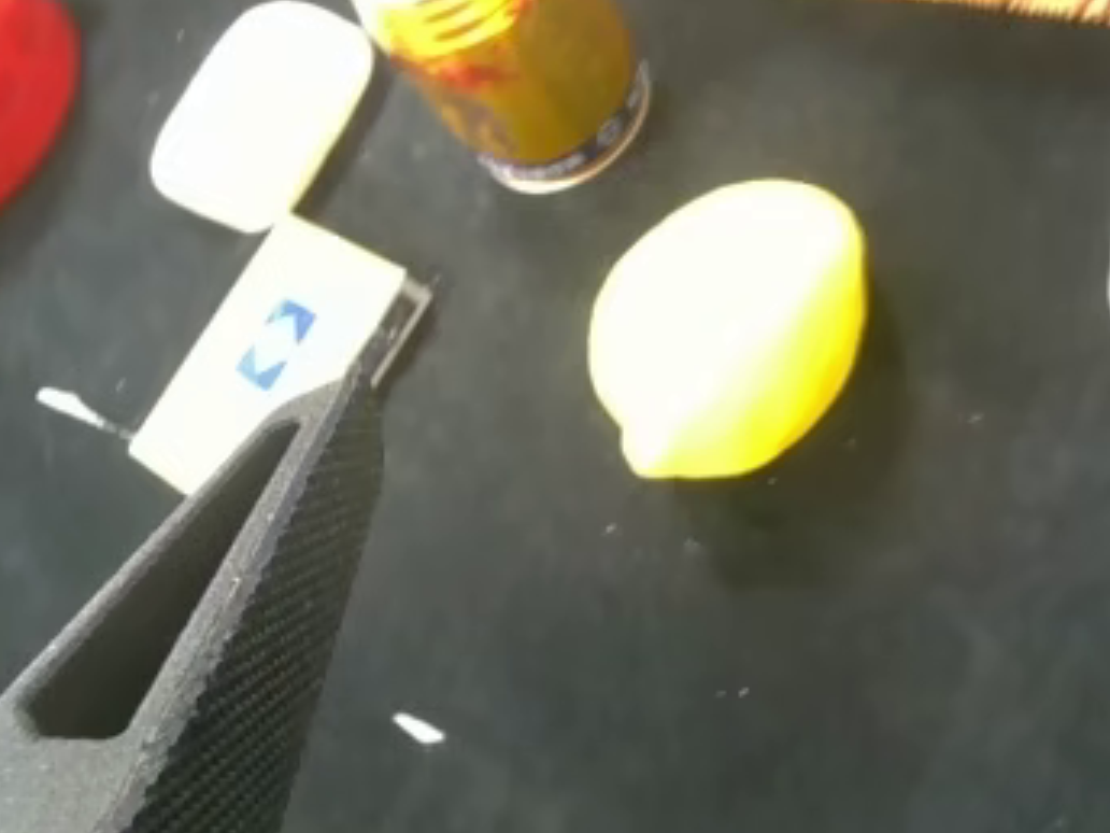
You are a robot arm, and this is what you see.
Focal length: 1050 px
For a 10 centimeters opening, is the lemon at (727, 327) narrow enough?
Yes
